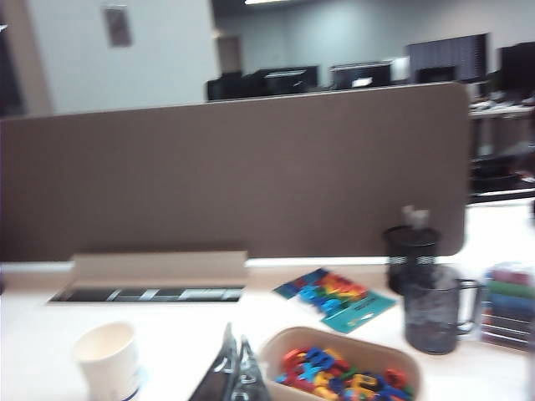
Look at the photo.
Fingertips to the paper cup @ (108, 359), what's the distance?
39.4 centimeters

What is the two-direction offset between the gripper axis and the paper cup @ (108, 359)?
left 17.6 centimeters, down 28.9 centimeters

